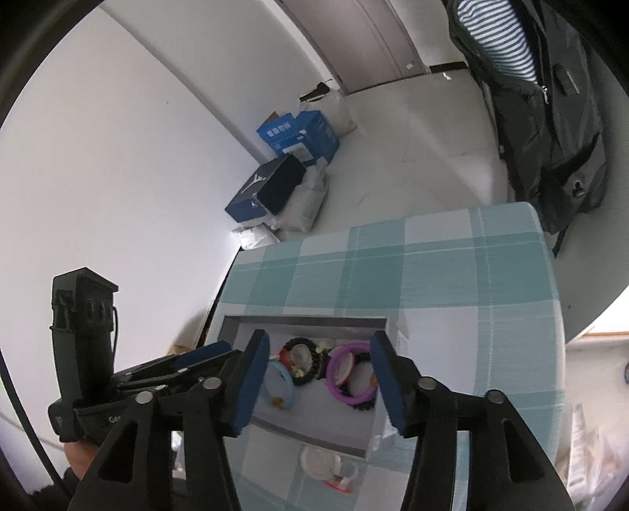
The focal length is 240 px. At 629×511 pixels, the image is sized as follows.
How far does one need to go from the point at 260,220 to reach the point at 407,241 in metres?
0.89

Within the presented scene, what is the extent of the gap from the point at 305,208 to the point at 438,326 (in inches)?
35.12

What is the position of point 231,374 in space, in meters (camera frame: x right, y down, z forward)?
(-0.034, 0.039, 0.082)

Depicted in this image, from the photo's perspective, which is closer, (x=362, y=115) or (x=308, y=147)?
(x=308, y=147)

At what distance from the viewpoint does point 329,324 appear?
19.4cm

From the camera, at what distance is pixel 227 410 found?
0.06 metres

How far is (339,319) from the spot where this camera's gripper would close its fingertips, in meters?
0.05

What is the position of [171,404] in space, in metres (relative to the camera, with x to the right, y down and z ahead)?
(-0.052, 0.046, 0.063)

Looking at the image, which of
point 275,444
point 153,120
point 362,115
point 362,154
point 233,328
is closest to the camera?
point 275,444

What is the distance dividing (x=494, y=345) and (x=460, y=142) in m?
1.09

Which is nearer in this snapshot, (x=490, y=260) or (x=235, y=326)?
(x=490, y=260)

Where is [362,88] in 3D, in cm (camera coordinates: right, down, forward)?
(40.3, -178.8, 182.8)

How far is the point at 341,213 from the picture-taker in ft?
3.33

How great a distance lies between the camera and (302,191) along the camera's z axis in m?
1.04

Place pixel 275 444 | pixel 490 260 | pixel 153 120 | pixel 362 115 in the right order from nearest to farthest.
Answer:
pixel 490 260, pixel 275 444, pixel 153 120, pixel 362 115

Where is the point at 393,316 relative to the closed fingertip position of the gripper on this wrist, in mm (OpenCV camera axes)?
(67, 4, 88)

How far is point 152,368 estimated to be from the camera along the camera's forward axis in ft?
0.54

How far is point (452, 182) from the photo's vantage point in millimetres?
787

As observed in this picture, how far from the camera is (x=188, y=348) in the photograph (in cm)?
86.5

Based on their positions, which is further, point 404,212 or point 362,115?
point 362,115

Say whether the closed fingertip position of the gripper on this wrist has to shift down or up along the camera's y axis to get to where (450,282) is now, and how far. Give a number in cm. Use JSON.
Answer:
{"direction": "up", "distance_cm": 2.7}

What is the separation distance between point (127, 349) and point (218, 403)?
102.0 centimetres

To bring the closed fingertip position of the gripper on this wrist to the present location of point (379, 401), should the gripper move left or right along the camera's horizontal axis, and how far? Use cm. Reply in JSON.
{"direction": "right", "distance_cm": 3.5}

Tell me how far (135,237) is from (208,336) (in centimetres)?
73.2

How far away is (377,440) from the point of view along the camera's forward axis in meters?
0.12

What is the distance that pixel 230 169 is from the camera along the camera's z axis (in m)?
1.09

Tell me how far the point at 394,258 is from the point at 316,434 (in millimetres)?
195
